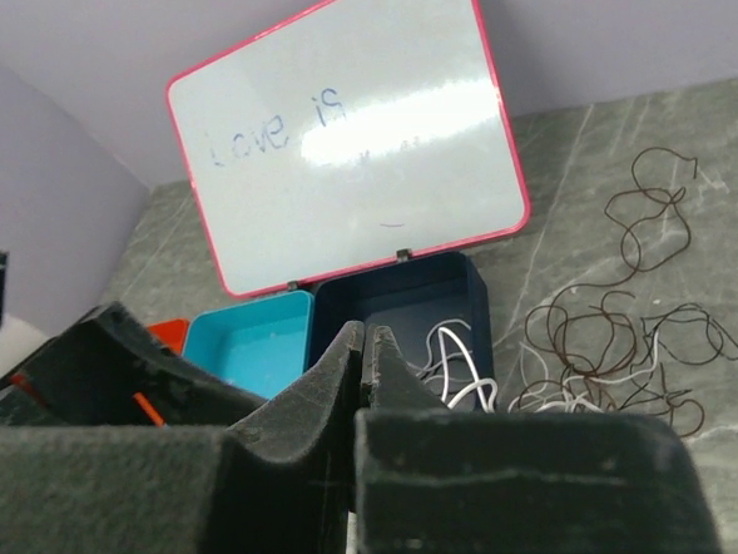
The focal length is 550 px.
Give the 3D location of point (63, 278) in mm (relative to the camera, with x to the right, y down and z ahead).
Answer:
(-495, 3, 897)

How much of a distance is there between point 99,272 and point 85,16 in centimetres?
41.7

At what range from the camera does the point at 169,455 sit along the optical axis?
0.033 m

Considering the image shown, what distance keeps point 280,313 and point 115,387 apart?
15.79 inches

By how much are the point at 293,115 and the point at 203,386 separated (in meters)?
0.430

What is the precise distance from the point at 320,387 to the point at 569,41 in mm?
609

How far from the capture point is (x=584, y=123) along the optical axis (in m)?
0.634

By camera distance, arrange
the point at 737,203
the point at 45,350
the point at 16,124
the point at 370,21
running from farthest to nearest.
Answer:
1. the point at 16,124
2. the point at 370,21
3. the point at 737,203
4. the point at 45,350

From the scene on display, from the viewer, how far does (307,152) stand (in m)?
0.642

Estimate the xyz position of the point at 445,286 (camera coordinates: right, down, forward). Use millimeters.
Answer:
(86, 10, 607)

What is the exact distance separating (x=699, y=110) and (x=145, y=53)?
0.706m

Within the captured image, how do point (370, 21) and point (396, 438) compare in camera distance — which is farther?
point (370, 21)

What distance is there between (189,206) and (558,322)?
2.180ft

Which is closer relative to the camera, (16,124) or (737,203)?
(737,203)

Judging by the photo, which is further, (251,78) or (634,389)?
(251,78)

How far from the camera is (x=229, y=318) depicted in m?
0.701

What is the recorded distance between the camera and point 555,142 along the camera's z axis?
64.0 centimetres

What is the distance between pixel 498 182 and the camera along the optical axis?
55.4cm

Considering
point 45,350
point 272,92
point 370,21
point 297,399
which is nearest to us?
point 297,399

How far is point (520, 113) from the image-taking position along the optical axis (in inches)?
27.07

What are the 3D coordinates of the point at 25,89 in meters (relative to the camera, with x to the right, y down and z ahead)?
(-0.540, -0.295, 0.865)

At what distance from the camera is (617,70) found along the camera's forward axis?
1.975 ft

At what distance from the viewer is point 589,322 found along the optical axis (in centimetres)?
51.3
